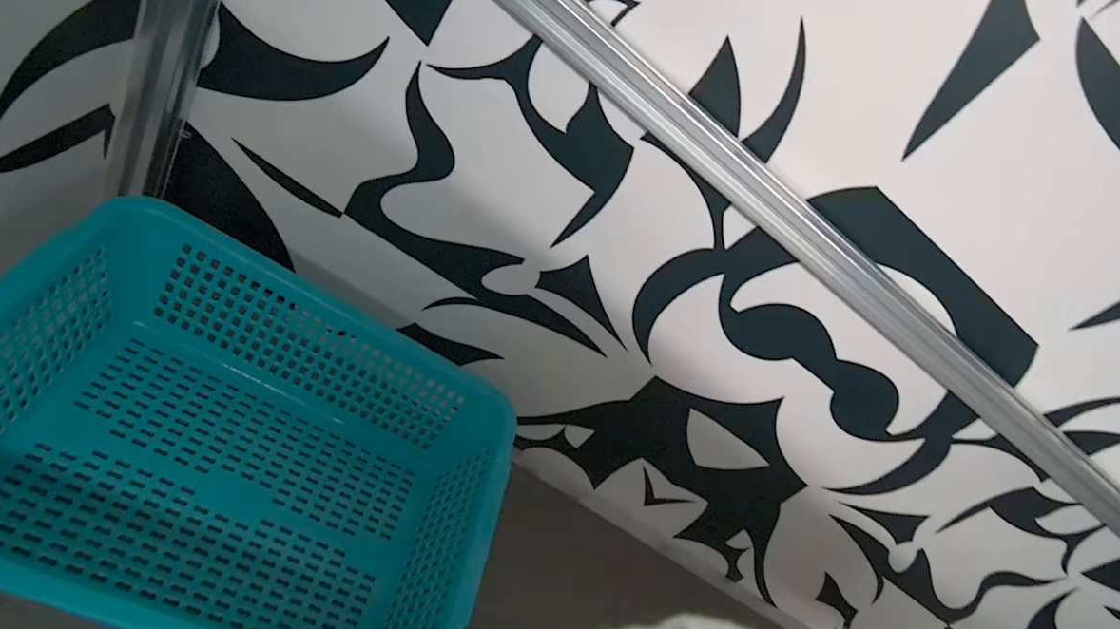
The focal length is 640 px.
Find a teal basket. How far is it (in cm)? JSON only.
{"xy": [162, 447], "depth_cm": 50.3}
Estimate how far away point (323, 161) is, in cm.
55.8
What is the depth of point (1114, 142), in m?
0.471
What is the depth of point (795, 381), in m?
0.648
